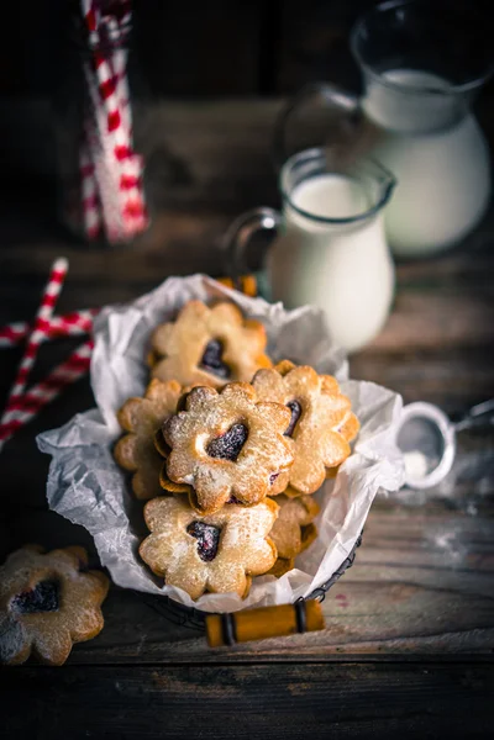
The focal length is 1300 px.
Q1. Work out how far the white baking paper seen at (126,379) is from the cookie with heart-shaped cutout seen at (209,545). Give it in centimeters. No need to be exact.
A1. 12

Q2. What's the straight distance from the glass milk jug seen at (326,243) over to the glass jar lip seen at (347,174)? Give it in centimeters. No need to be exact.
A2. 5

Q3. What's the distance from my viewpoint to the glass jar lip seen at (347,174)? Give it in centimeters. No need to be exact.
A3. 75

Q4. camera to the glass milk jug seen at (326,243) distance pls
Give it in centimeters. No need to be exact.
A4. 73

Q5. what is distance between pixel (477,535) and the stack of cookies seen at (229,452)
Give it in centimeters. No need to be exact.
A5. 17

